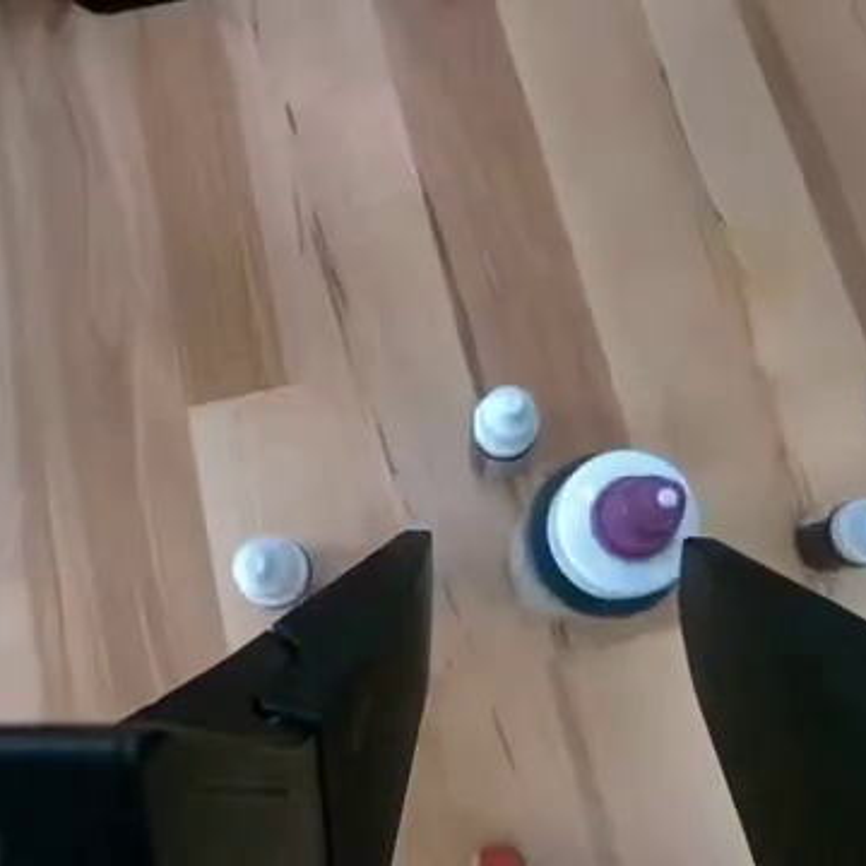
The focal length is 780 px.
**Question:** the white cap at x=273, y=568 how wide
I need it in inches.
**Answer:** 0.7

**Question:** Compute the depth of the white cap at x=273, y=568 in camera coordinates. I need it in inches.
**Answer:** 7.5

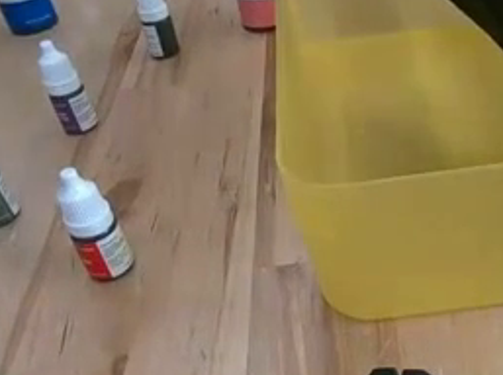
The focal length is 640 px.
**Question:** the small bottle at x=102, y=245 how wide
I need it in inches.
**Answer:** 0.7

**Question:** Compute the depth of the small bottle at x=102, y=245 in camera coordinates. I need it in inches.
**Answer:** 9.8

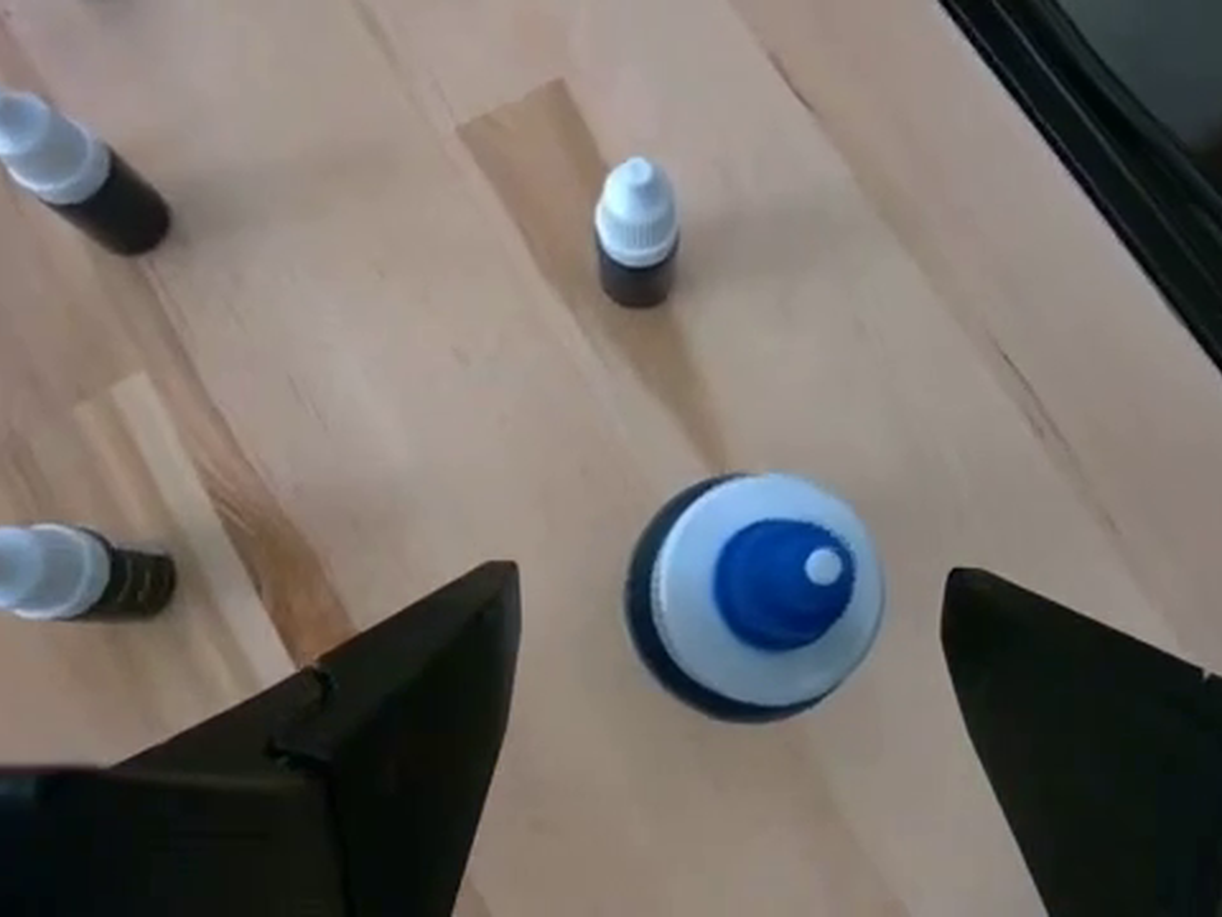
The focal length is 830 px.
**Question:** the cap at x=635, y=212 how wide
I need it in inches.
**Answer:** 0.6

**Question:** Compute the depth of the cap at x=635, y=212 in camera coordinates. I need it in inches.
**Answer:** 6.4

